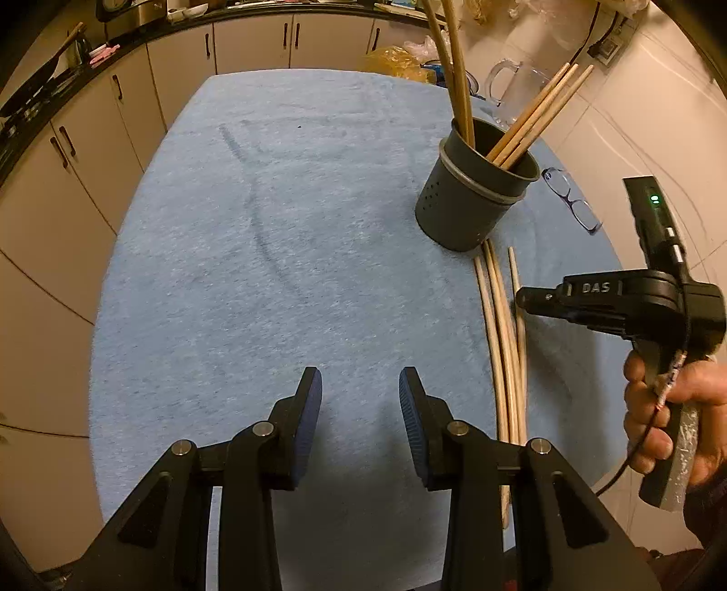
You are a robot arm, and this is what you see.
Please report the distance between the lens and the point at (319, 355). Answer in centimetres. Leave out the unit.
18.3
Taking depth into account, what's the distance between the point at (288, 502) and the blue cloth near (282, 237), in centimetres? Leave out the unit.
19.4
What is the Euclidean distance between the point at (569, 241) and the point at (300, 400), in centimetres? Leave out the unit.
39.4
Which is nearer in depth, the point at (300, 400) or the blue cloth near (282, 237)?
point at (300, 400)
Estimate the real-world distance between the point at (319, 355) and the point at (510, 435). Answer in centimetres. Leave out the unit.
15.6
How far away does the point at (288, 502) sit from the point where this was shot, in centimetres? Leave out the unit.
13.7
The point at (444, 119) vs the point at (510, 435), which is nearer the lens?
point at (510, 435)
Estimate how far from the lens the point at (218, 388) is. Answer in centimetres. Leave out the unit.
15.9
